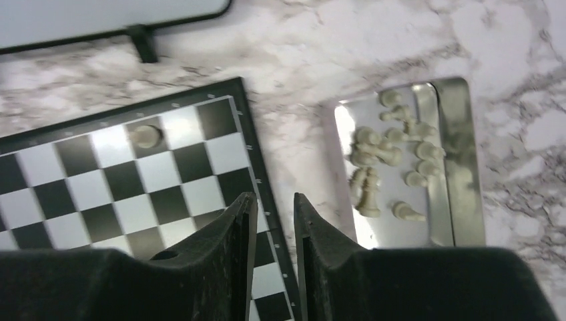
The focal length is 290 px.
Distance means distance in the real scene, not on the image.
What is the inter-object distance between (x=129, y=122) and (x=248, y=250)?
0.197 m

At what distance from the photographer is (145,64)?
0.260 m

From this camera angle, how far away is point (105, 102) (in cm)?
26.2

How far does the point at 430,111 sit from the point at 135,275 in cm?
30.1

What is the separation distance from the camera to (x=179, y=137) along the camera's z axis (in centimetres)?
25.5

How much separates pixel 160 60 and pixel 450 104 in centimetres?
27.6

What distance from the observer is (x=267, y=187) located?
0.268 m

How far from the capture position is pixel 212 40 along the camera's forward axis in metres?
0.261

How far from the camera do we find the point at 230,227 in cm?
9.7

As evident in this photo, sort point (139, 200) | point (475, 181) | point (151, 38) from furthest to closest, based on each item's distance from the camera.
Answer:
point (475, 181) → point (139, 200) → point (151, 38)

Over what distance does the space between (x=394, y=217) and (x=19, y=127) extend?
366 millimetres

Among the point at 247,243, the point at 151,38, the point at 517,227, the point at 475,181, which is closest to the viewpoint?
the point at 247,243

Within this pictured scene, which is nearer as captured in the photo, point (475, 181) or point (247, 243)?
point (247, 243)

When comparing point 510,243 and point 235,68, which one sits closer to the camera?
point 235,68

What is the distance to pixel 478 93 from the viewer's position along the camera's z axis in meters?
0.285

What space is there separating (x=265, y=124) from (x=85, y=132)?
0.518 ft

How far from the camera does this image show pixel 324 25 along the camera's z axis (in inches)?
10.46

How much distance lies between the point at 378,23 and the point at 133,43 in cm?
21.5

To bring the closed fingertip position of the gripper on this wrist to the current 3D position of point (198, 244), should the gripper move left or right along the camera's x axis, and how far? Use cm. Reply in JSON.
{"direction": "left", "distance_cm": 1.9}

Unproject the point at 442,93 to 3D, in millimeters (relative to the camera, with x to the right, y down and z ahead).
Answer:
(153, -66, 279)

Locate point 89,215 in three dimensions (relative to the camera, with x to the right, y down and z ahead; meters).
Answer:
(-0.176, 0.048, 0.259)

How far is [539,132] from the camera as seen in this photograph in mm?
295

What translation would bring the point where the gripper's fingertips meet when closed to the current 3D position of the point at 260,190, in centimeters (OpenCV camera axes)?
(-1.7, 0.8, 11.8)

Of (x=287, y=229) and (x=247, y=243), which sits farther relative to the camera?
(x=287, y=229)

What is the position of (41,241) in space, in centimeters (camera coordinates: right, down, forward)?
(-22.0, 7.1, 25.9)

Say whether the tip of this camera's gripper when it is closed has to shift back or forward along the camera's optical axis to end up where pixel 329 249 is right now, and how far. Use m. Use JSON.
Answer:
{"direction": "back", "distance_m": 0.072}

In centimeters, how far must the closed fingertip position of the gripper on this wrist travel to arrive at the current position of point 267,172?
13.3
